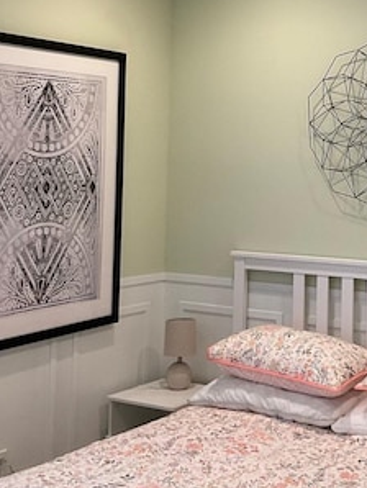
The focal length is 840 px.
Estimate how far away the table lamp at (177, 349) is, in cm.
385.0
